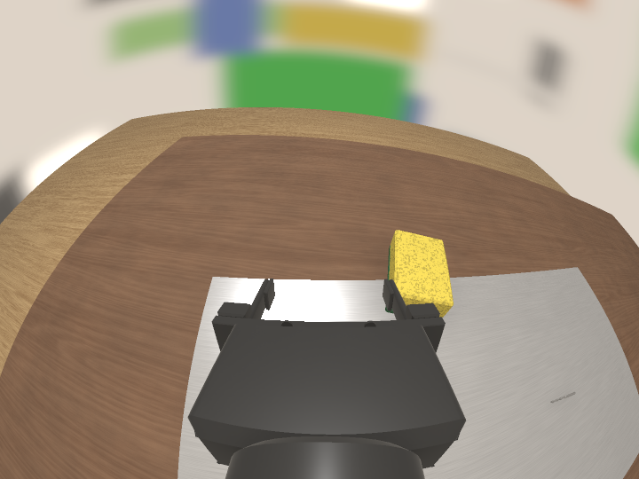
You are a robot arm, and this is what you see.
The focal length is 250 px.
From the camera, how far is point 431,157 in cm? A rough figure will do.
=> 52 centimeters
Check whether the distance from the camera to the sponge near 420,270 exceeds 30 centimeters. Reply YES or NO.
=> NO
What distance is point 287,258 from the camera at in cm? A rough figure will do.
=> 26 centimeters
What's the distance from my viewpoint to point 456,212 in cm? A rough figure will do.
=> 35 centimeters
